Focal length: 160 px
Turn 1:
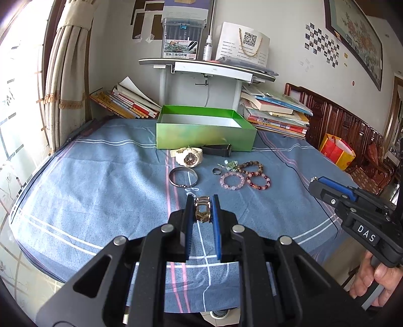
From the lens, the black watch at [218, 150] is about 39.4 centimeters away.
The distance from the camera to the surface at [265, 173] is 36.2 centimeters.
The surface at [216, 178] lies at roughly 32.4 centimeters from the camera.
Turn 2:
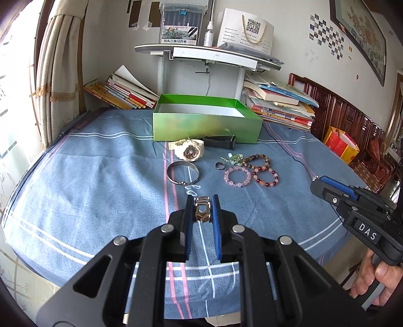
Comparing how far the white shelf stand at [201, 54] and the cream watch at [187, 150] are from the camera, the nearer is the cream watch.
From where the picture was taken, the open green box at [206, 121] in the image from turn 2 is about 34.8 centimeters away.
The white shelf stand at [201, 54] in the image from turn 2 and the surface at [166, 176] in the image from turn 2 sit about 32.7 centimeters from each other.
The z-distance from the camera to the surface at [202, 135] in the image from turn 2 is 36.9 centimeters.
